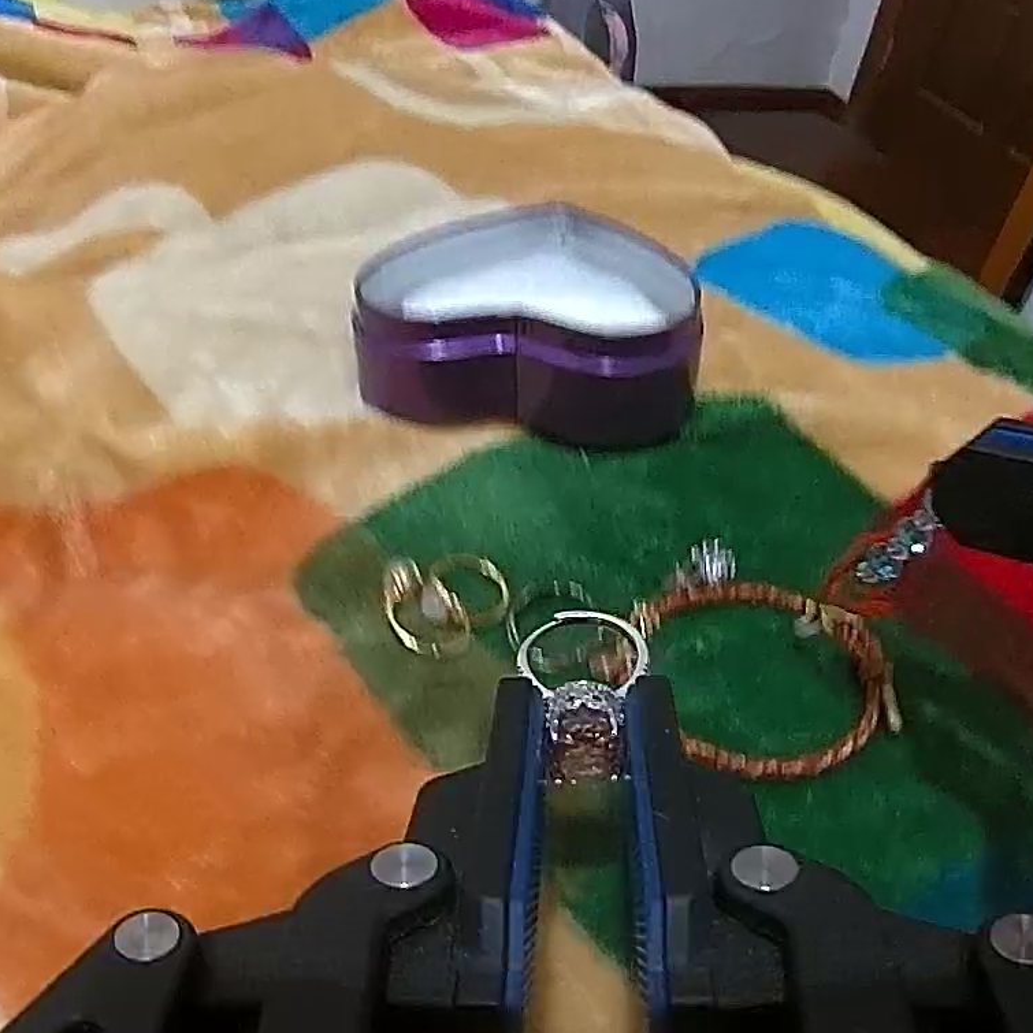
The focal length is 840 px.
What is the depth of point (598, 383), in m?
0.223
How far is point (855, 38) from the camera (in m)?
2.002
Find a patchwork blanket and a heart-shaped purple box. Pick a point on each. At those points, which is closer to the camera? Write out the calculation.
Patchwork blanket: at (12, 639), depth ≈ 13.2 cm
Heart-shaped purple box: at (545, 318), depth ≈ 22.0 cm
Depths: 13.2 < 22.0
Closer: patchwork blanket
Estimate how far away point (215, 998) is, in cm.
6.4
